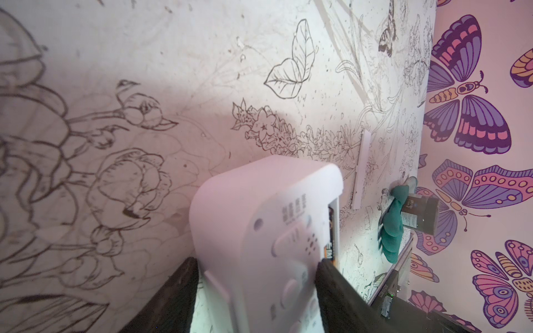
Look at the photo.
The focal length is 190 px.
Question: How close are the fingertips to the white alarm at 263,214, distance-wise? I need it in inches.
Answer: Distance is 1.7 in.

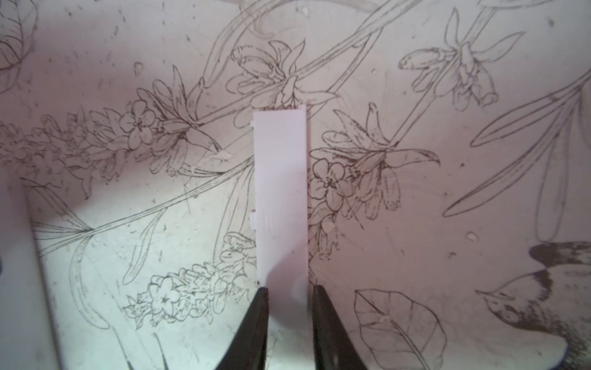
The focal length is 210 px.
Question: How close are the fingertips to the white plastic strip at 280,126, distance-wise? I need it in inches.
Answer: Distance is 2.9 in.

